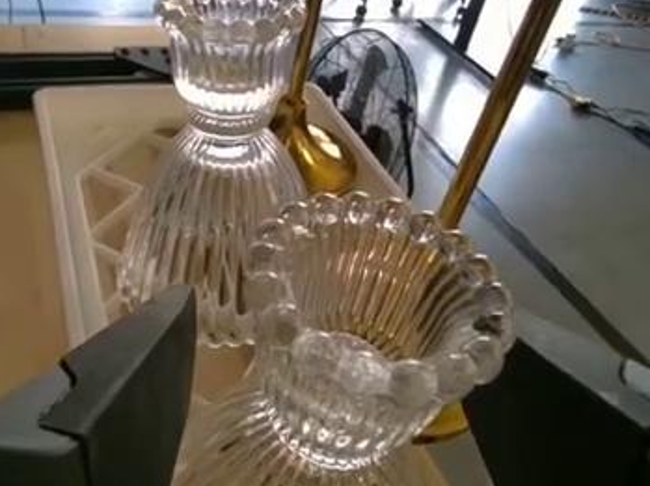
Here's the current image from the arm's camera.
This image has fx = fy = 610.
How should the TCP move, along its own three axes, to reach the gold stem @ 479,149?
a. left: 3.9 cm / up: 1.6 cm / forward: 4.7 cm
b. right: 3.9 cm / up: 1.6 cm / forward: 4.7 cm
b
